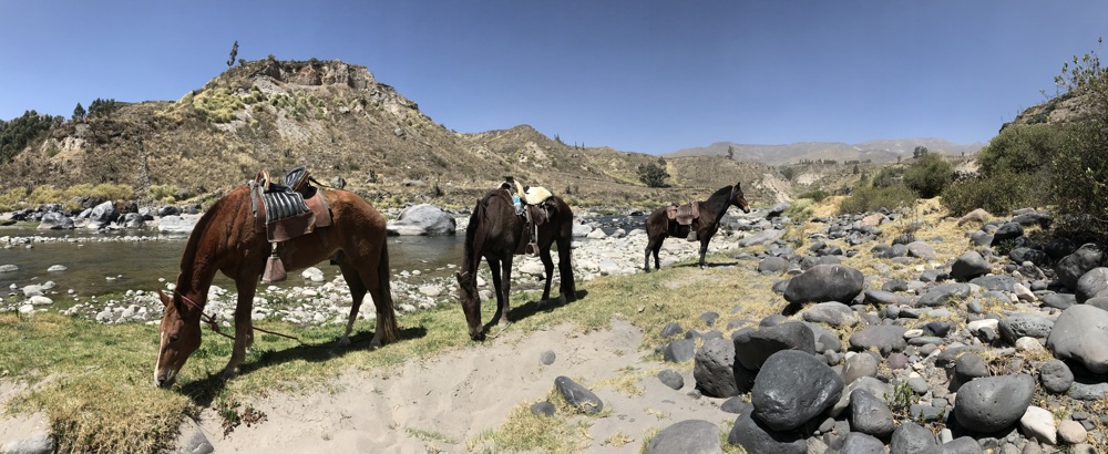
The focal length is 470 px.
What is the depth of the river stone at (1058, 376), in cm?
384.4
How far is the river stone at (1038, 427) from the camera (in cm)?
353.5
